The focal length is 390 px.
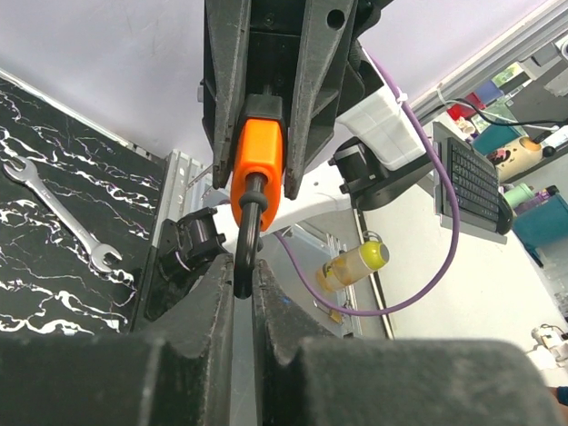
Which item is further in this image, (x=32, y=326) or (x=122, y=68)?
(x=122, y=68)

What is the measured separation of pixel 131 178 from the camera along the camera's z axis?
0.704m

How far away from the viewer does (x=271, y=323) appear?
0.082 metres

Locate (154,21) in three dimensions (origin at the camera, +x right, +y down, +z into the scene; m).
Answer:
(-0.209, -0.308, 0.614)

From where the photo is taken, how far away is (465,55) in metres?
0.719

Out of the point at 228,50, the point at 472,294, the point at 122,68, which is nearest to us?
the point at 228,50

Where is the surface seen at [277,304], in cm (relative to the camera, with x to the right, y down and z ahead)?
(-0.2, 2.2, 9.5)

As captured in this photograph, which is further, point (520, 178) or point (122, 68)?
point (520, 178)

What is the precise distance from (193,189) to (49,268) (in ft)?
1.159

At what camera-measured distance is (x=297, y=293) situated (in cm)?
88.5

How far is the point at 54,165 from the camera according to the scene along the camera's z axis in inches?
23.56

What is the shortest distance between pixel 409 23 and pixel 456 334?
1.950 m

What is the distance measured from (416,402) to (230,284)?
0.084m

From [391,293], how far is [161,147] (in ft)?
7.404

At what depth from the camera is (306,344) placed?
3.4cm

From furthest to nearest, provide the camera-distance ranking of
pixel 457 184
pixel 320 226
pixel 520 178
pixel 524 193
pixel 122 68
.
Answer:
pixel 520 178 → pixel 524 193 → pixel 320 226 → pixel 457 184 → pixel 122 68

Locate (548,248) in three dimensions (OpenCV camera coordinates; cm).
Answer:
(153.2, 20.8, 240.9)

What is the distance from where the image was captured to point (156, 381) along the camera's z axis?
1.38 inches

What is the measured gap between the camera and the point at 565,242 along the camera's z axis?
2358 mm

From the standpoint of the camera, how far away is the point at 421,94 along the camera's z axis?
771 millimetres

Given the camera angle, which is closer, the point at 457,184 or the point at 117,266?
the point at 117,266

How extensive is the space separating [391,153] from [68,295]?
45.9cm

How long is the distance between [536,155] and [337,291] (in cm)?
233.1
